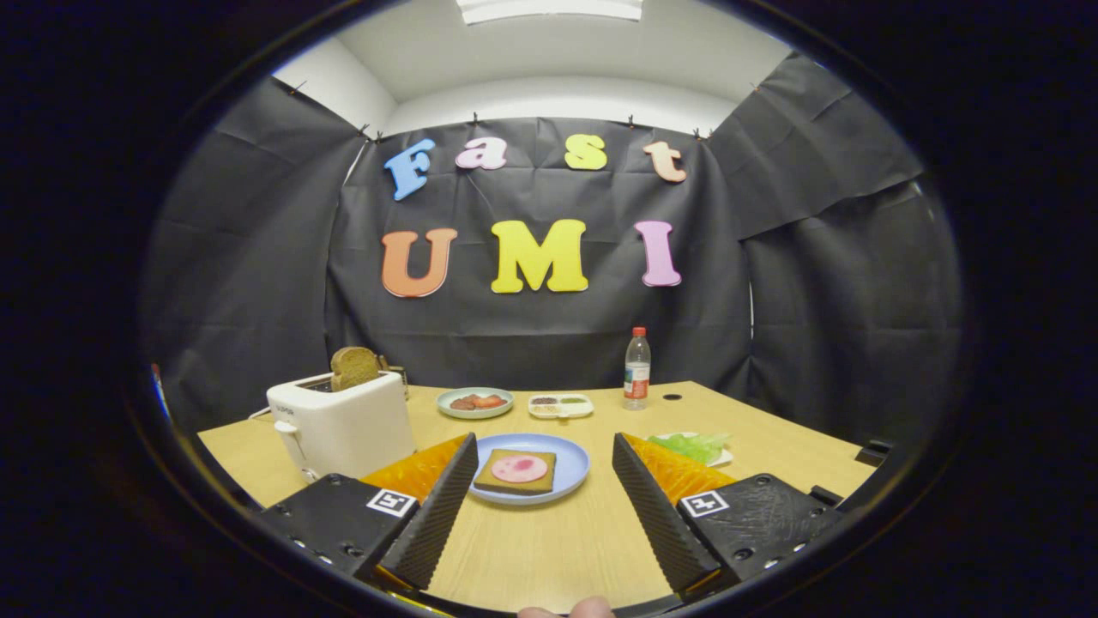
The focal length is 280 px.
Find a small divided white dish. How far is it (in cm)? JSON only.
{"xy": [560, 404], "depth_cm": 67.5}
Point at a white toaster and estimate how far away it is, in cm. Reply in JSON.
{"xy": [342, 425], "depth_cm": 20.6}
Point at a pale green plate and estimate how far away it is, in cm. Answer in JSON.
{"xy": [474, 403], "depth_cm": 64.1}
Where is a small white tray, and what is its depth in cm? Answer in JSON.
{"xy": [721, 458], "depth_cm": 31.1}
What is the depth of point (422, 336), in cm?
93.7
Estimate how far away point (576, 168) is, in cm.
103.9
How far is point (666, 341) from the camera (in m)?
1.039
